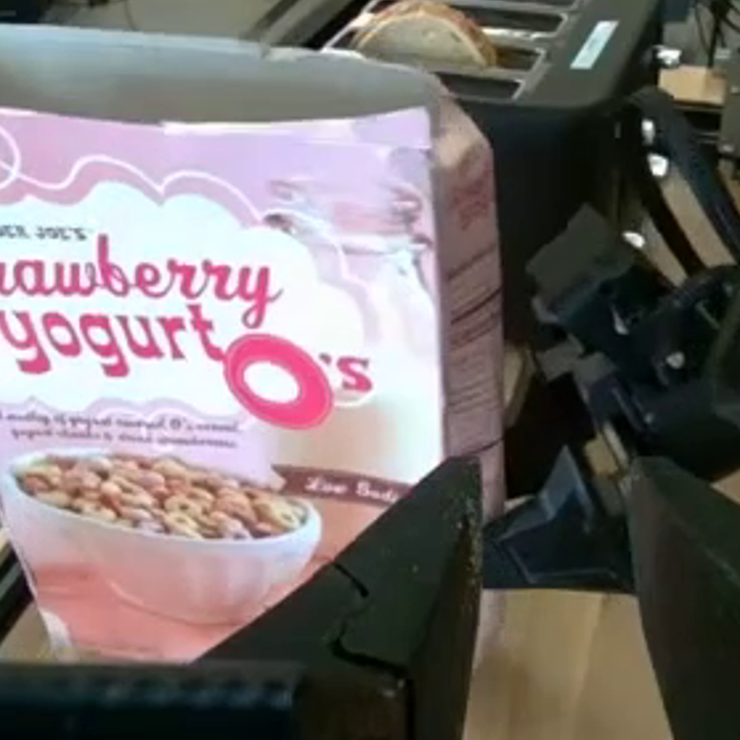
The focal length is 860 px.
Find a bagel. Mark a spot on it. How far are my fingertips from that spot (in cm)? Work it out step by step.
Where the fingertips would meet: at (567, 496), depth ≈ 11.0 cm
Bagel: at (425, 27), depth ≈ 53.1 cm
Ahead = object depth − fingertip depth = 53.1 − 11.0 = 42.1 cm
Right of the fingertips ≈ -4.9 cm
Down from the fingertips ≈ -21.6 cm
Straight-line distance = √(ahead² + right² + down²) = √(42.1² + (-4.9)² + (-21.6)²) = 47.6 cm
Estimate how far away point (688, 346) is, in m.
0.284
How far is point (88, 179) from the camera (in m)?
0.236
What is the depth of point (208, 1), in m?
3.403
